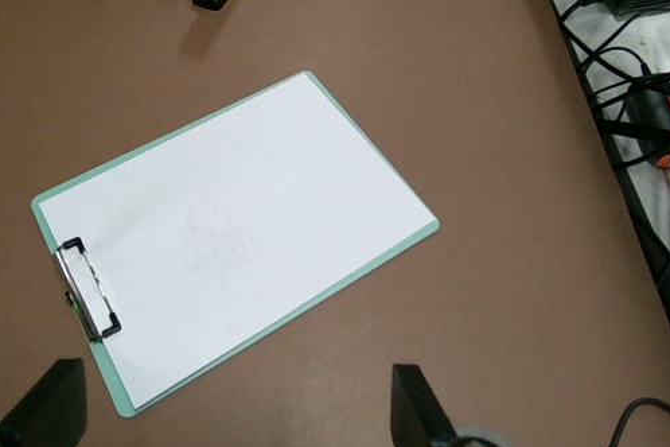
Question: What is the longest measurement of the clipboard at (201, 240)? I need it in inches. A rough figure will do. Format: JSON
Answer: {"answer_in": 12}

